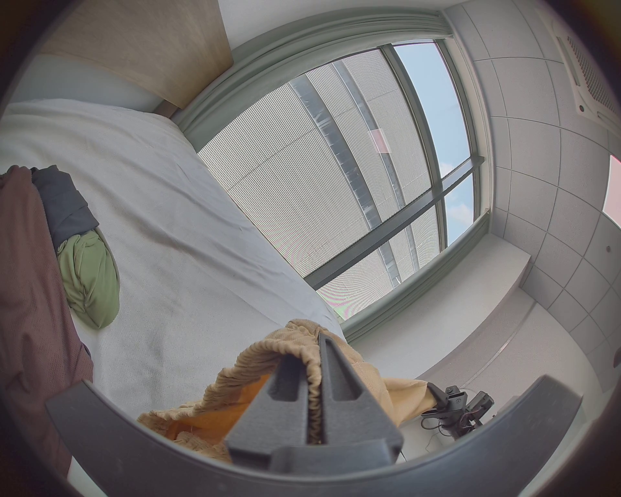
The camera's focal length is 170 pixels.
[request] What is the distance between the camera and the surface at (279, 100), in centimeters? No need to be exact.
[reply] 85
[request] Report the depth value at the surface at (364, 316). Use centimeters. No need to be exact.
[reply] 175
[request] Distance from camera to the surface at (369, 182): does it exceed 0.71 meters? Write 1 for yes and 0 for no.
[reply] 1
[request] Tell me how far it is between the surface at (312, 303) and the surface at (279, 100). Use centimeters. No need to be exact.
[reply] 137
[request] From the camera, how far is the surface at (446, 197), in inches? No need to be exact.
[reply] 60
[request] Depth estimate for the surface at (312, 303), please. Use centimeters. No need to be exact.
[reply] 112
